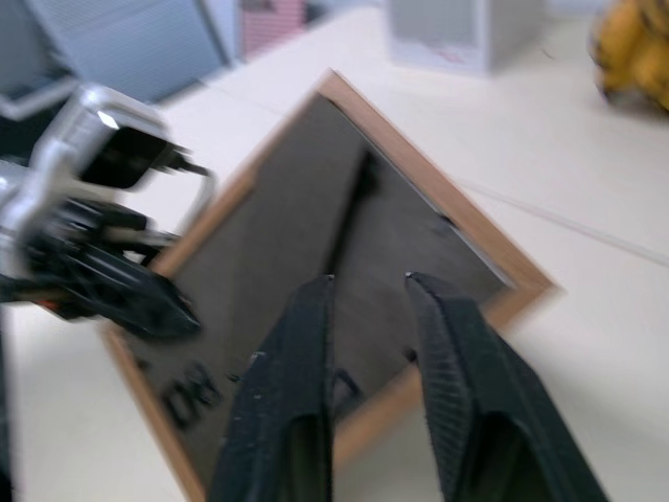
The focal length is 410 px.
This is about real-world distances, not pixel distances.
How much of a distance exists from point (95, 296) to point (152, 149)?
0.082 metres

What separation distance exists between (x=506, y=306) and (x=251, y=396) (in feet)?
0.278

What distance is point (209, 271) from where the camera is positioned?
183mm

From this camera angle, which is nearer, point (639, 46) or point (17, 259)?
point (17, 259)

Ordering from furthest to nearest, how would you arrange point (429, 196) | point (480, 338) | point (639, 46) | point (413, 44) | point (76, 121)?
point (413, 44)
point (639, 46)
point (76, 121)
point (429, 196)
point (480, 338)

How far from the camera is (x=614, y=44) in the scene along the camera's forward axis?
31.0cm

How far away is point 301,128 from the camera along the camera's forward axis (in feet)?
0.570

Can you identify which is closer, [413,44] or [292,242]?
[292,242]

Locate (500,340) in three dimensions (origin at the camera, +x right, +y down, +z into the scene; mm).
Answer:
(29, 15, 71)

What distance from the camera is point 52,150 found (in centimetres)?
19.5

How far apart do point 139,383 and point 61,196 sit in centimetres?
9.7

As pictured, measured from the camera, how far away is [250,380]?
6.8cm

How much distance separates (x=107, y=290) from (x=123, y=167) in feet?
0.223

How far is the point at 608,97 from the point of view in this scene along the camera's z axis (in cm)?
35.0

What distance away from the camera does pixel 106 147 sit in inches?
7.90

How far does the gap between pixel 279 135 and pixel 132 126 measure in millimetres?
79

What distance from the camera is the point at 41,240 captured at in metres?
0.192

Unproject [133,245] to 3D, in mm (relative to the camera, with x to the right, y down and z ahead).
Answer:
(-101, -3, 212)

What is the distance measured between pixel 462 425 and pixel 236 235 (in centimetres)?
13.7

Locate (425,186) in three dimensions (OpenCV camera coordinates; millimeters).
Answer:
(33, -22, 141)

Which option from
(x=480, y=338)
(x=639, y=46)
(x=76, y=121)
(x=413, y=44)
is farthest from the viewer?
(x=413, y=44)

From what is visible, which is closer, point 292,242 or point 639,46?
point 292,242

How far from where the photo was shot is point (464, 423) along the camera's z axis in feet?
0.203
